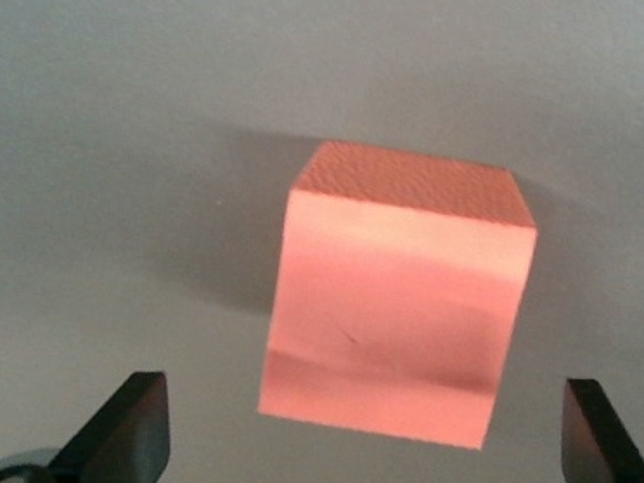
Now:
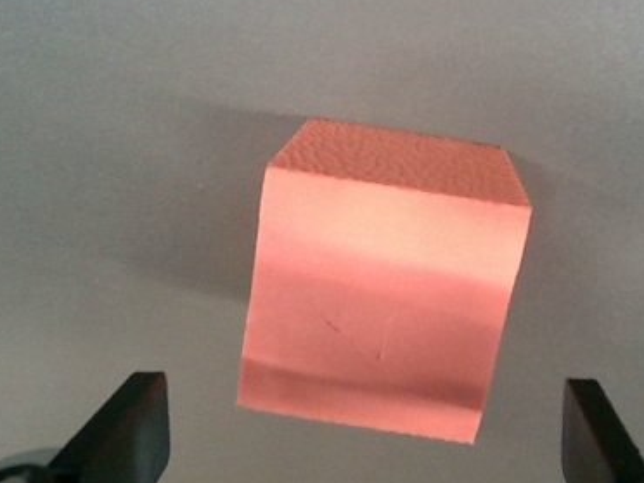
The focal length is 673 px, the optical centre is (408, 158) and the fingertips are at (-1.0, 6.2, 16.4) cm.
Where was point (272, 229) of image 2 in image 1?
[294, 247]
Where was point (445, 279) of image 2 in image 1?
[456, 295]
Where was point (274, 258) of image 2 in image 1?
[296, 275]
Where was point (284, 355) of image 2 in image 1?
[304, 365]
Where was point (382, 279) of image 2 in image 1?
[397, 295]
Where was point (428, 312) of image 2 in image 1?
[439, 326]
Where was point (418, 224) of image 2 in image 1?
[430, 243]
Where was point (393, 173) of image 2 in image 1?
[408, 195]
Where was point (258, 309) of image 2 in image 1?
[280, 322]
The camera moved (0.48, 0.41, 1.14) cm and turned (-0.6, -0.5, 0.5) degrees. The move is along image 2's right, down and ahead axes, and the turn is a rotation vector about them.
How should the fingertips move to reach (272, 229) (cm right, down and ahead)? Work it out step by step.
Same point in image 1: (294, 247)
Lens distortion: small
Corrected for the turn = (294, 247) rotated by (0.6, 0.5, -0.5) degrees = (301, 241)
Parallax in x = 301 - 272 = 29 px
Pixels from centre = 301 - 408 = -107 px
Depth = (focal length · move right - pixels from centre · move ahead) / parallax = (673 · 0.48 - (-107) · 1.14) / 29 = (323.04 - (-121.98)) / 29 = 445.02 / 29 = 15.3 cm
Right of the camera = (x - centre x) · depth / focal length = (272 - 408) · 15.3 / 673 = -3.1 cm
Down from the camera = (y - centre y) · depth / focal length = (229 - 158) · 15.3 / 673 = 1.6 cm
From the fingertips = (right, down, depth) - fingertips = (-3.1, 1.6, 15.3) - (-1.0, 6.2, 16.4) = (-2.1, -4.6, -1.1) cm
Between the fingers? no
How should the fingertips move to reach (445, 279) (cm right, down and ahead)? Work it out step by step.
Same point in image 1: (456, 295)
Lens distortion: small
Corrected for the turn = (456, 295) rotated by (0.6, 0.5, -0.5) degrees = (463, 287)
Parallax in x = 463 - 445 = 18 px
Pixels from centre = 463 - 408 = 55 px
Depth = (focal length · move right - pixels from centre · move ahead) / parallax = (673 · 0.48 - 55 · 1.14) / 18 = (323.04 - 62.7) / 18 = 260.34 / 18 = 14.5 cm
Right of the camera = (x - centre x) · depth / focal length = (445 - 408) · 14.5 / 673 = 0.8 cm
Down from the camera = (y - centre y) · depth / focal length = (279 - 158) · 14.5 / 673 = 2.6 cm
From the fingertips = (right, down, depth) - fingertips = (0.8, 2.6, 14.5) - (-1.0, 6.2, 16.4) = (1.8, -3.6, -1.9) cm
Between the fingers? no
